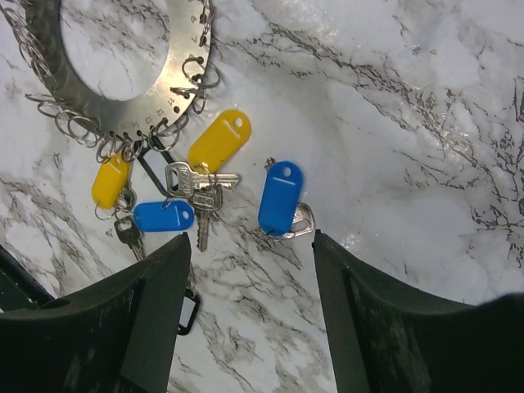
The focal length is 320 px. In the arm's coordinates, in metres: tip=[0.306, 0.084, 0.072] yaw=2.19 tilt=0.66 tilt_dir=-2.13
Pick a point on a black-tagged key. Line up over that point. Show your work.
Black-tagged key: at (191, 299)
Spot straight below the gripper: (279, 207)
Offset right in the picture ≈ -0.068 m
Offset up in the picture ≈ -0.079 m
Picture right, in the arm's axes = (cos(yaw), sin(yaw)) = (cos(2.19), sin(2.19)) = (-0.580, 0.814)
Picture up, in the arm's axes = (-sin(yaw), cos(yaw)) = (-0.814, -0.580)
Move = offset right * picture right + offset up * picture up = -0.068 * (-0.580, 0.814) + (-0.079) * (-0.814, -0.580) = (0.104, -0.010) m
Goal = tip + move = (0.306, 0.084) + (0.104, -0.010) = (0.410, 0.074) m
Length of the move = sqrt(0.104^2 + (-0.010)^2) = 0.104 m
Lined up before moving (within 0.02 m)? 0.104 >= 0.02, so no
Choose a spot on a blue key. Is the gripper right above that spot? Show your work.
Blue key: at (284, 180)
Spot straight below the gripper: (279, 207)
Offset right in the picture ≈ 0.004 m
Offset up in the picture ≈ 0.017 m
Picture right, in the arm's axes = (cos(yaw), sin(yaw)) = (cos(2.19), sin(2.19)) = (-0.580, 0.814)
Picture up, in the arm's axes = (-sin(yaw), cos(yaw)) = (-0.814, -0.580)
Move = offset right * picture right + offset up * picture up = 0.004 * (-0.580, 0.814) + 0.017 * (-0.814, -0.580) = (-0.016, -0.007) m
Goal = tip + move = (0.306, 0.084) + (-0.016, -0.007) = (0.290, 0.077) m
Length of the move = sqrt((-0.016)^2 + (-0.007)^2) = 0.017 m
Lined up (within 0.02 m)? 0.017 < 0.02, so yes
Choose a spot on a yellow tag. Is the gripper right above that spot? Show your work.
Yellow tag: at (228, 133)
Spot straight below the gripper: (279, 207)
Offset right in the picture ≈ -0.032 m
Offset up in the picture ≈ 0.045 m
Picture right, in the arm's axes = (cos(yaw), sin(yaw)) = (cos(2.19), sin(2.19)) = (-0.580, 0.814)
Picture up, in the arm's axes = (-sin(yaw), cos(yaw)) = (-0.814, -0.580)
Move = offset right * picture right + offset up * picture up = -0.032 * (-0.580, 0.814) + 0.045 * (-0.814, -0.580) = (-0.018, -0.052) m
Goal = tip + move = (0.306, 0.084) + (-0.018, -0.052) = (0.288, 0.032) m
Length of the move = sqrt((-0.018)^2 + (-0.052)^2) = 0.055 m
Lined up (within 0.02 m)? 0.055 >= 0.02, so no
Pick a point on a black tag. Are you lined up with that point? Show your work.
Black tag: at (153, 161)
Spot straight below the gripper: (279, 207)
Offset right in the picture ≈ -0.089 m
Offset up in the picture ≈ 0.024 m
Picture right, in the arm's axes = (cos(yaw), sin(yaw)) = (cos(2.19), sin(2.19)) = (-0.580, 0.814)
Picture up, in the arm's axes = (-sin(yaw), cos(yaw)) = (-0.814, -0.580)
Move = offset right * picture right + offset up * picture up = -0.089 * (-0.580, 0.814) + 0.024 * (-0.814, -0.580) = (0.032, -0.086) m
Goal = tip + move = (0.306, 0.084) + (0.032, -0.086) = (0.338, -0.002) m
Length of the move = sqrt(0.032^2 + (-0.086)^2) = 0.092 m
Lined up (within 0.02 m)? 0.092 >= 0.02, so no
